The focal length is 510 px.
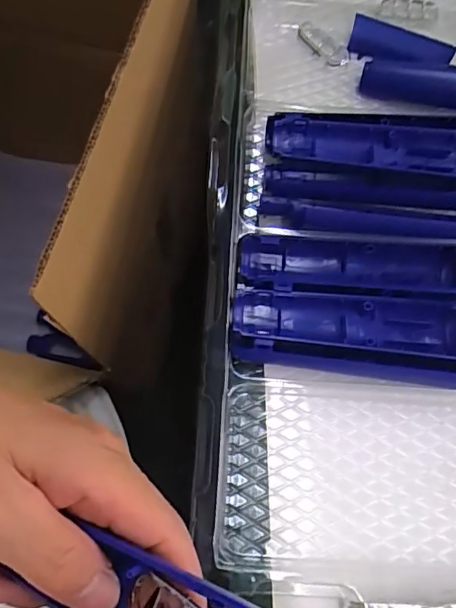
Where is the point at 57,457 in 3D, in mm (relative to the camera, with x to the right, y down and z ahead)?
(-66, 59, 197)

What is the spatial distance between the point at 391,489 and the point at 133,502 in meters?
0.18

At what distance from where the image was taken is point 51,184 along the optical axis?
74.5 centimetres

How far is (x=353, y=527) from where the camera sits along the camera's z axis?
12.04 inches

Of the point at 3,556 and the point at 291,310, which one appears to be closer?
the point at 3,556

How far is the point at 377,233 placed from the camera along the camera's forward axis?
34.4cm

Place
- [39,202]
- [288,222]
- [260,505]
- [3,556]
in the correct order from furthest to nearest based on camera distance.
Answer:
[39,202] → [288,222] → [260,505] → [3,556]

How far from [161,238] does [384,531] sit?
1.312ft

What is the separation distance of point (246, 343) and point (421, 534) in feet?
0.51

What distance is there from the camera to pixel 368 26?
408 mm

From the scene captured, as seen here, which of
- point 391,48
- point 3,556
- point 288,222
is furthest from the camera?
point 391,48

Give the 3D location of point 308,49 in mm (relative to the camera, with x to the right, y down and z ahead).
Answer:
(64, -203, 404)

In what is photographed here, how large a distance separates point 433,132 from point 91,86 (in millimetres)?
482

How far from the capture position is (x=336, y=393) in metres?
0.33

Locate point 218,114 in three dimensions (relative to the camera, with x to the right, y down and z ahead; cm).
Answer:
(-0.7, -13.8, 37.0)

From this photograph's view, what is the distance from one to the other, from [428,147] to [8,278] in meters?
0.63

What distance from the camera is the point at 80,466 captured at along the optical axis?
0.647 feet

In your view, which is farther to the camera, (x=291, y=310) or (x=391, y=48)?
(x=391, y=48)

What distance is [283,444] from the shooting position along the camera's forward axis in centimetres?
31.9

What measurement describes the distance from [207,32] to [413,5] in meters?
0.59

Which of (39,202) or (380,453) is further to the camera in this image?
(39,202)

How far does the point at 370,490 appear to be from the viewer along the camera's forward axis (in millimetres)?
312

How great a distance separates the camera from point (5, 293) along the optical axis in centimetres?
76.9
